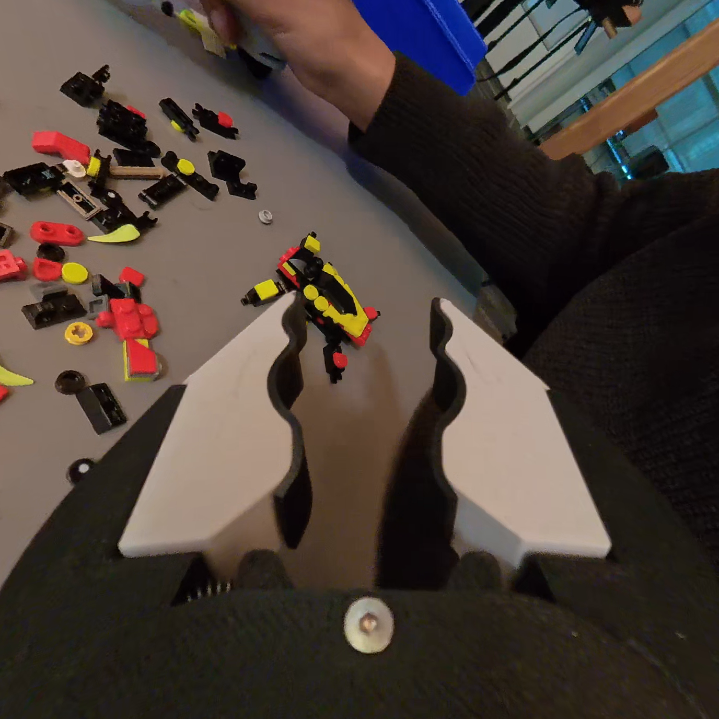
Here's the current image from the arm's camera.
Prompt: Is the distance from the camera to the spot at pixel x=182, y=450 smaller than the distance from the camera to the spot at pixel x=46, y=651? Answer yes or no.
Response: no

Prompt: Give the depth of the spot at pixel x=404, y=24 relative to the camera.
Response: 13.4 inches

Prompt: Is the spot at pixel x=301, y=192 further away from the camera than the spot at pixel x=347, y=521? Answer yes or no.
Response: yes

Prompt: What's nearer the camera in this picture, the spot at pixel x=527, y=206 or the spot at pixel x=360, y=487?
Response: the spot at pixel x=360, y=487

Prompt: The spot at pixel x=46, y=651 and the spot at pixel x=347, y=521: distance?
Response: 6.2 inches

